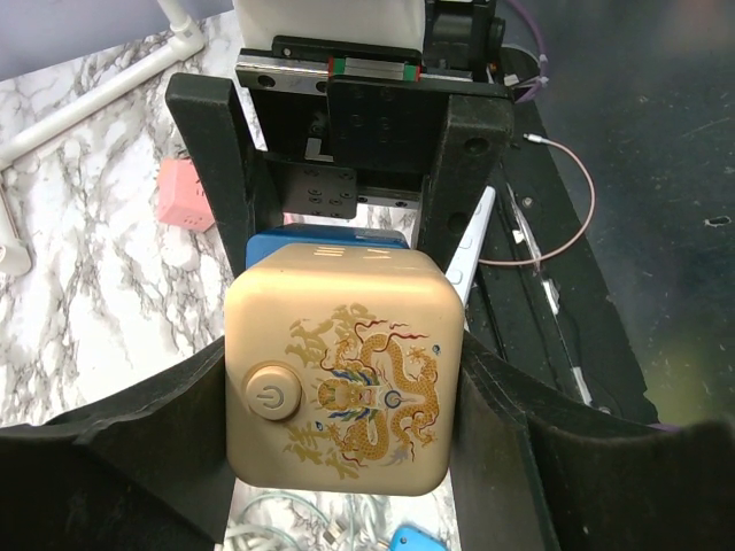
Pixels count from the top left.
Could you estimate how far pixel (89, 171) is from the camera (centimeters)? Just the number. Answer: 65.0
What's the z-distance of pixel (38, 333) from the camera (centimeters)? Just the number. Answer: 57.9
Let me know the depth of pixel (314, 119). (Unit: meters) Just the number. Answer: 0.181
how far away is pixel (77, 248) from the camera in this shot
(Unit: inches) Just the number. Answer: 24.0
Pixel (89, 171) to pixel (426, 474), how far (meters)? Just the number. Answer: 0.718
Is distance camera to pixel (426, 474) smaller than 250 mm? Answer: yep
